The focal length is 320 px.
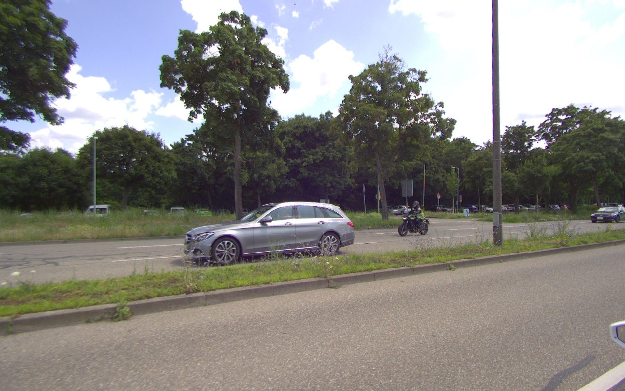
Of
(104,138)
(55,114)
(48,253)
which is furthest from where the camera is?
(104,138)

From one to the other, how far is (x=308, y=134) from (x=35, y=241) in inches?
1351

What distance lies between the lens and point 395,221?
22.9 meters

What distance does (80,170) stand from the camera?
29.2 metres

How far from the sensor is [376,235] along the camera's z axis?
31.7 feet

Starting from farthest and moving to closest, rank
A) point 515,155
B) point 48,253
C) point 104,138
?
point 515,155 > point 104,138 > point 48,253

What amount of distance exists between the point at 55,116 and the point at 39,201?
980 inches

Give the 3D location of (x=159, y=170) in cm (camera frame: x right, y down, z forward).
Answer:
(-1609, -269, 3323)

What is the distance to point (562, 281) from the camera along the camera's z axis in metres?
5.88

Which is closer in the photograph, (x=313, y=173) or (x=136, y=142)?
(x=136, y=142)

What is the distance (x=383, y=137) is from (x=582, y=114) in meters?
34.9

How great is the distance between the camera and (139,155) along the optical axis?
31.2 meters

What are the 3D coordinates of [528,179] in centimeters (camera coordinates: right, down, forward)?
(2369, -202, 3562)

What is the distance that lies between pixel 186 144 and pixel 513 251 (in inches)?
1645

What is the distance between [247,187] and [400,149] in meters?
22.7

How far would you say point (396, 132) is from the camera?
82.7 ft

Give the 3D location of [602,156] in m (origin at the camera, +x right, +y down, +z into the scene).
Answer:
(32.50, -4.46, 36.21)

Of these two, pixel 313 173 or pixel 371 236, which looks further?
pixel 313 173

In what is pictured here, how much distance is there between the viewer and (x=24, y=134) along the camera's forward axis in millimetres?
14226

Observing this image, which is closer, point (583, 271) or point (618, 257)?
point (583, 271)

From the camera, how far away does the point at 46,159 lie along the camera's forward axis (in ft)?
107

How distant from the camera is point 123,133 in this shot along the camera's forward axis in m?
29.7

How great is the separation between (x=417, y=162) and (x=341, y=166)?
16.6 m
